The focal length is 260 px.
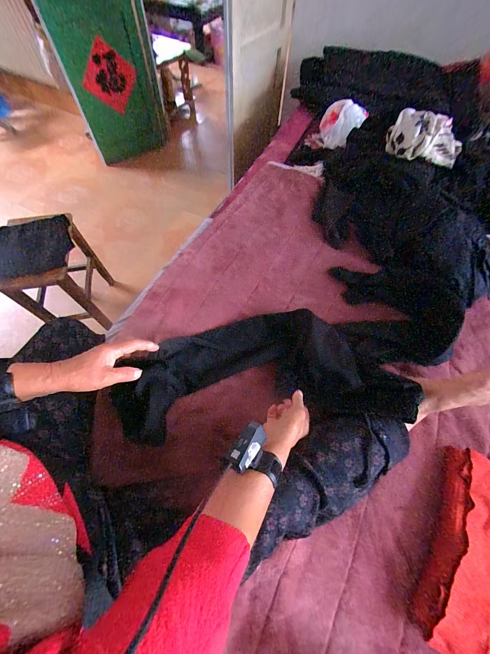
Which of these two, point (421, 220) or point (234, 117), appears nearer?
point (421, 220)

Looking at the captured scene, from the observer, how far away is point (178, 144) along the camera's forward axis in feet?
7.310

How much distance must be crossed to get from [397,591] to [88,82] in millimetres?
2917

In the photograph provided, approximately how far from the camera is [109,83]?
5.874ft

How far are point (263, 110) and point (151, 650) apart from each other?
8.077 feet

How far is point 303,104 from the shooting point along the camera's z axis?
1.242m

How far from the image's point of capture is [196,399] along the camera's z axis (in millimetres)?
543

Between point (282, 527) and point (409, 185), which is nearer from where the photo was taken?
point (282, 527)

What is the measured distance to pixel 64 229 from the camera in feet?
3.357

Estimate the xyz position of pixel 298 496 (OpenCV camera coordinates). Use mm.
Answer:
(81, 257, 390)

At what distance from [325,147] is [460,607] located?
1357 millimetres

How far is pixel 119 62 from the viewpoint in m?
1.719

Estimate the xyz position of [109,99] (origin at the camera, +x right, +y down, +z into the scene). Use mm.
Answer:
(-1020, -1712, 1930)

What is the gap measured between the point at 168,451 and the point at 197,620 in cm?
28.3

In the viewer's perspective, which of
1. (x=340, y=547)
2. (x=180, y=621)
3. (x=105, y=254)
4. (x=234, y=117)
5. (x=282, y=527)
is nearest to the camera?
(x=180, y=621)

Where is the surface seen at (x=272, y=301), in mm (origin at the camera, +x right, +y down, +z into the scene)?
(70, -66, 660)

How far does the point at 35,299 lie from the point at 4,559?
1075 millimetres

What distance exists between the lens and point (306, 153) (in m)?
1.096

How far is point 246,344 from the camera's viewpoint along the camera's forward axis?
23.72 inches

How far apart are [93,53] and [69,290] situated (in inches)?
66.43

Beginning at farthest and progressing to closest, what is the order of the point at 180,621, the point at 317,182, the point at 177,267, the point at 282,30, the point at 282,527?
the point at 282,30 → the point at 317,182 → the point at 177,267 → the point at 282,527 → the point at 180,621

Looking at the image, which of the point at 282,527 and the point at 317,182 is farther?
the point at 317,182

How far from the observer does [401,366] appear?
0.571 meters
